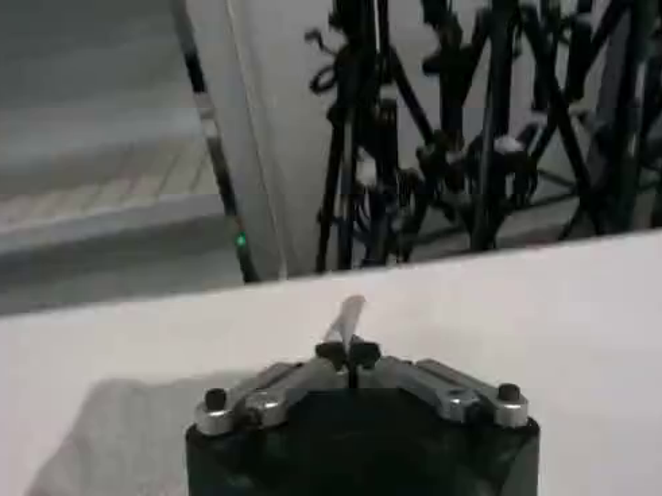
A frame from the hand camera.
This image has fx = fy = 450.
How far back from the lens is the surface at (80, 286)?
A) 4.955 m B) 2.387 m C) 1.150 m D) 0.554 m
C
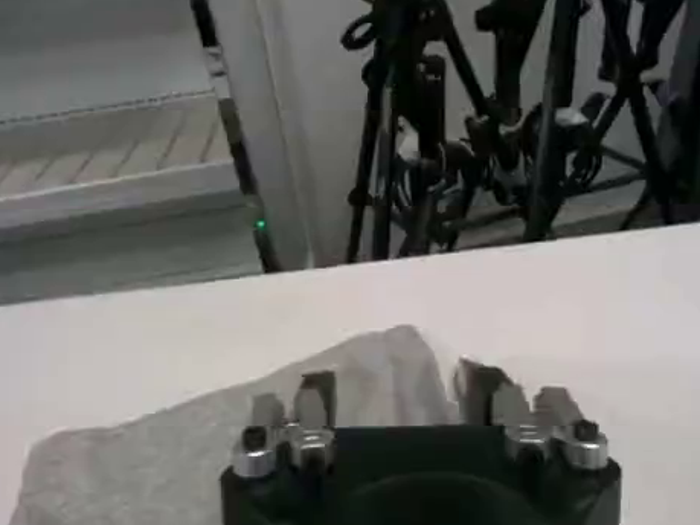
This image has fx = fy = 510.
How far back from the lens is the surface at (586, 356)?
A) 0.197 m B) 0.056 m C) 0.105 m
A
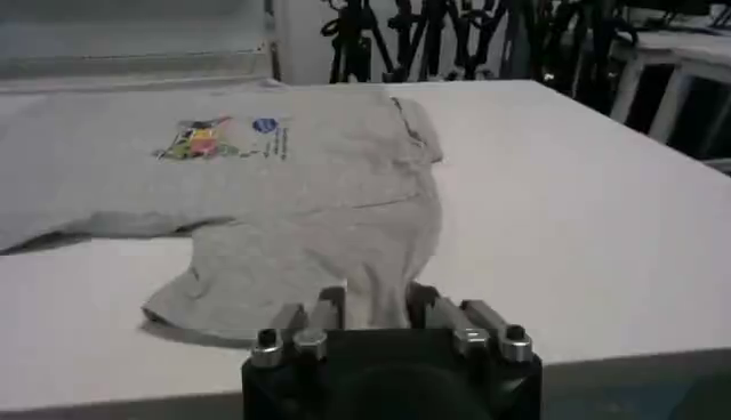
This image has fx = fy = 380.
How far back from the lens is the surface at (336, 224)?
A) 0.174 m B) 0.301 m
B
